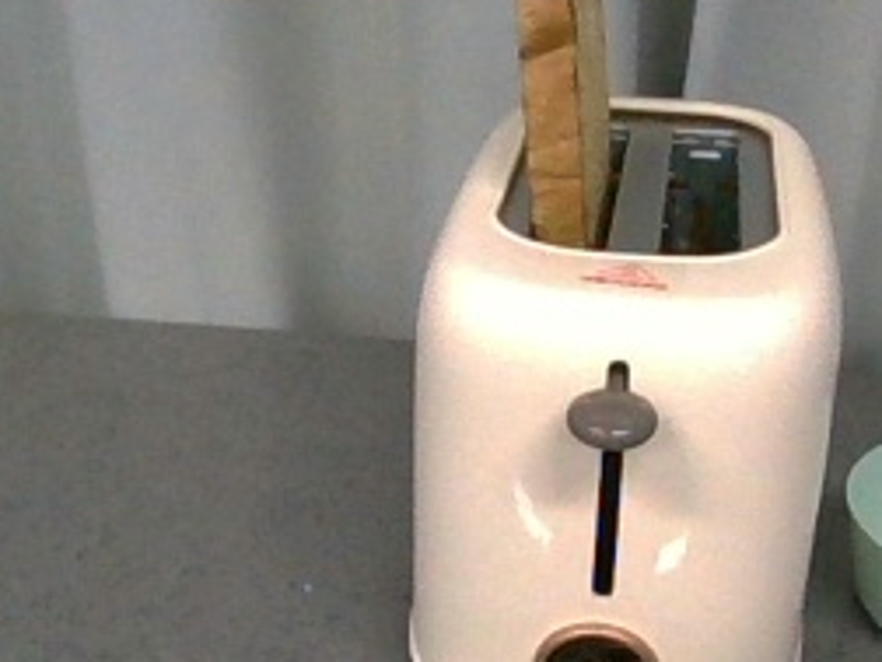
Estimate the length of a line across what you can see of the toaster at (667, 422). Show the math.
Actual size ≈ 12.0 cm
Edges: (414, 413), (827, 429)
Apparent size = √((827 − 414)² + (429 − 413)²) = 413 px
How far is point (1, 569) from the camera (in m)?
0.552
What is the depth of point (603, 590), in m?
0.413
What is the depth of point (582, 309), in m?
0.381
